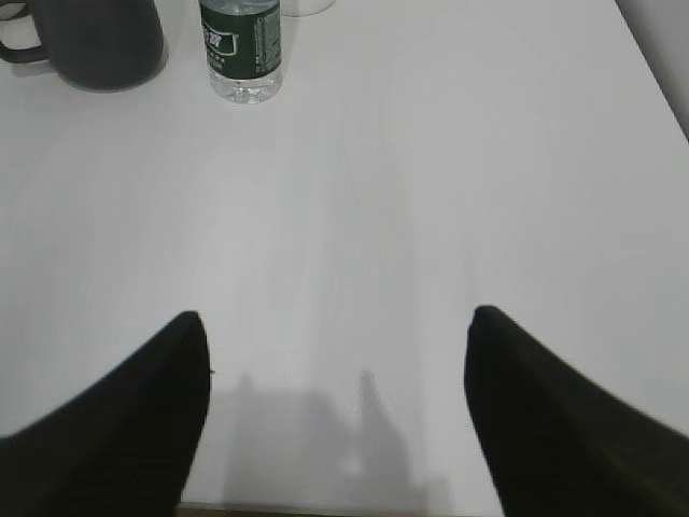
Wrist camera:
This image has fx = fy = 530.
<question>Dragging the mouse pointer from the dark grey mug near (103,43) to the bottle near (240,27) in this image, which way would it move, right or left?</question>
<answer>right</answer>
<question>If the arm on the image's left takes whichever of the two is further left, which does it take, the bottle near (240,27) or the dark grey mug near (103,43)?</question>
<answer>the dark grey mug</answer>
